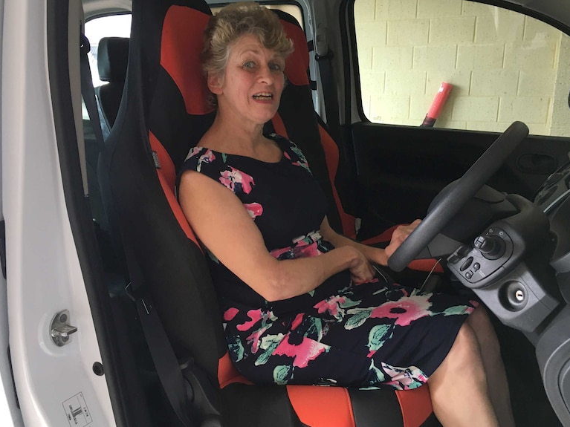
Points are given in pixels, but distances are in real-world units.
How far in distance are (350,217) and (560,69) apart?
1.33 meters

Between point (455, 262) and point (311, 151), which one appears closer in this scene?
point (455, 262)

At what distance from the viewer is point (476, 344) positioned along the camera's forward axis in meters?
1.16

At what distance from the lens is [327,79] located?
90.0 inches

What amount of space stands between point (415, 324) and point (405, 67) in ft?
7.49

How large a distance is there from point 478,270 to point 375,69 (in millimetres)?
2366

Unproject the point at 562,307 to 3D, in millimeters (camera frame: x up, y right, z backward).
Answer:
(-157, 465, -872)

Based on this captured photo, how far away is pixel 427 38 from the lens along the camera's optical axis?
9.88 ft

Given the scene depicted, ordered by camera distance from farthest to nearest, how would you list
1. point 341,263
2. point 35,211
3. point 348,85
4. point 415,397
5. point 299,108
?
point 348,85 → point 299,108 → point 341,263 → point 415,397 → point 35,211

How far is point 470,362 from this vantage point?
1139 millimetres

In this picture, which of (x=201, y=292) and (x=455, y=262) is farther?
(x=201, y=292)

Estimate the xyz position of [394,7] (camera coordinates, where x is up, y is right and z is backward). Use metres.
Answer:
(1.20, 0.64, -3.01)

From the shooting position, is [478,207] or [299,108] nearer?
[478,207]

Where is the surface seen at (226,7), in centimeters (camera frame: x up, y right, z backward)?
(55, -16, -138)

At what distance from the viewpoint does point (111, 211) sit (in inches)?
48.8

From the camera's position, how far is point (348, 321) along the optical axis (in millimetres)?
1264

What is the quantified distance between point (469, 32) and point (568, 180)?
6.06 ft

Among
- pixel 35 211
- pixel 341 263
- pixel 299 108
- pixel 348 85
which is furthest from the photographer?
pixel 348 85

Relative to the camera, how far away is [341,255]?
1391 mm

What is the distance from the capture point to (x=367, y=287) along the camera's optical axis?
144 cm

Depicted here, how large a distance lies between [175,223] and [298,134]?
0.76m

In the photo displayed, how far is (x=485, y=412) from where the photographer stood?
3.67ft

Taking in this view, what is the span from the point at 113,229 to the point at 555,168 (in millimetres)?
1478
